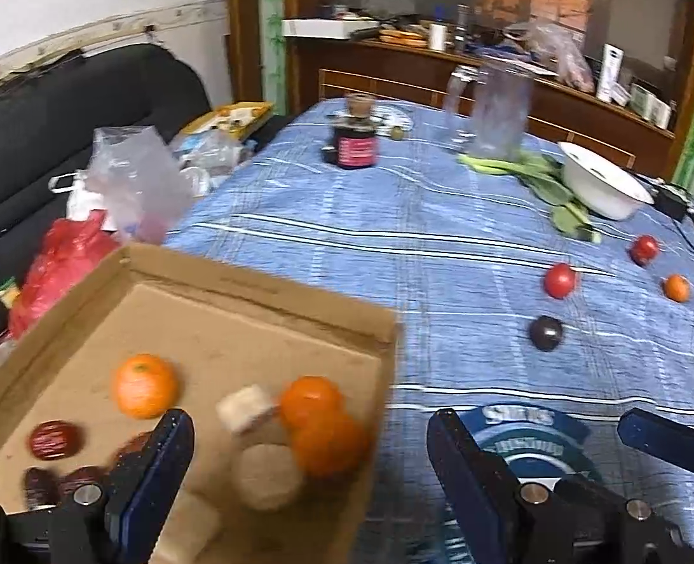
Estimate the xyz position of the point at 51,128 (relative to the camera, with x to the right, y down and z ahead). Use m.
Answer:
(-0.738, -0.415, 0.730)

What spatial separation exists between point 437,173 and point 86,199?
66.8 centimetres

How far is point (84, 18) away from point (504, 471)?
1459mm

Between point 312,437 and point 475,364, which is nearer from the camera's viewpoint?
point 312,437

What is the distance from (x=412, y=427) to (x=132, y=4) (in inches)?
59.89

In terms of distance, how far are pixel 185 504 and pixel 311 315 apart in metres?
0.138

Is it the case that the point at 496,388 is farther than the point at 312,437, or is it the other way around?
the point at 496,388

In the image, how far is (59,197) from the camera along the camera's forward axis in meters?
0.758

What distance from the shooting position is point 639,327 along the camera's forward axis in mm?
293

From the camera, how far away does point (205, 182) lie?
89.5 centimetres

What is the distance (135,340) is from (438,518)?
217mm

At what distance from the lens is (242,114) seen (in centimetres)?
117.0

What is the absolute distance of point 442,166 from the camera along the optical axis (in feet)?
1.612

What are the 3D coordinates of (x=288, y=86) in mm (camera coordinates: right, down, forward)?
(-194, -697, 1255)

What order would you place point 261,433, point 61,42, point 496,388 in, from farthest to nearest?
point 61,42, point 496,388, point 261,433

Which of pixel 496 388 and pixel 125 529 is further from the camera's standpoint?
pixel 496 388

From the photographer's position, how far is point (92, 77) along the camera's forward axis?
32.17 inches

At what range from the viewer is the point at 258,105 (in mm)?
1250

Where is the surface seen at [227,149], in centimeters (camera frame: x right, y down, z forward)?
(-30.6, -35.2, 94.7)

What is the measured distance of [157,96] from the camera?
100.7cm

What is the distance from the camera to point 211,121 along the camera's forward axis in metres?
1.134

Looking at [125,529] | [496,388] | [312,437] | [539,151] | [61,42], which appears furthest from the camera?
[61,42]

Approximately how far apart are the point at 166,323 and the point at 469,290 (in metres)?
0.236
